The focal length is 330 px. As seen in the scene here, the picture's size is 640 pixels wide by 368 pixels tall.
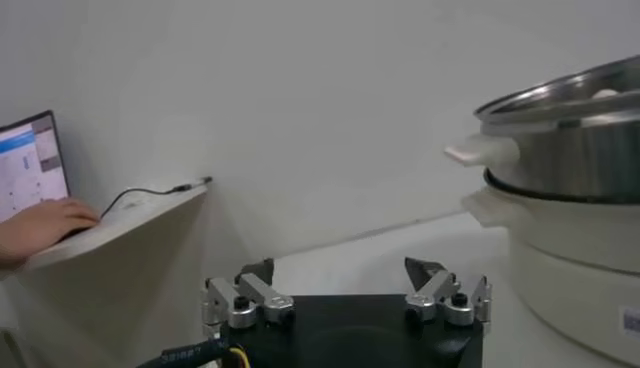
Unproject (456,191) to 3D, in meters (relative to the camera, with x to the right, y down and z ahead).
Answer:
(0.275, 0.012, 0.670)

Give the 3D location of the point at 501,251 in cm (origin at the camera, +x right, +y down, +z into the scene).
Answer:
(26.8, 9.8, 48.6)

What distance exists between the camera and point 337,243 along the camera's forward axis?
2.375 feet

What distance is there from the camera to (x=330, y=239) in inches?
28.90

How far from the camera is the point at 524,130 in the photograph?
0.846ft

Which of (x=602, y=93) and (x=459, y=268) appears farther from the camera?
(x=459, y=268)

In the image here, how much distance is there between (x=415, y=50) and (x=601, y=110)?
45.8 centimetres

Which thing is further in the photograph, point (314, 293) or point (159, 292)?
point (159, 292)

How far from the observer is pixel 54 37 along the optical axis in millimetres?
719

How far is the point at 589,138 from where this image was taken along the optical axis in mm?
218

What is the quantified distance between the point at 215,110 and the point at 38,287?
2.427 feet

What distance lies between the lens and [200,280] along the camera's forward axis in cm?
81.4

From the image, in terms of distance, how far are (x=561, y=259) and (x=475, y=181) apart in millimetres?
411

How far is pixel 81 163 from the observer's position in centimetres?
78.4

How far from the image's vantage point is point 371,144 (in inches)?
26.44

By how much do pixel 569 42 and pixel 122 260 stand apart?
1078 mm

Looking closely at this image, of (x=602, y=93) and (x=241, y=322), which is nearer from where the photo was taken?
(x=241, y=322)
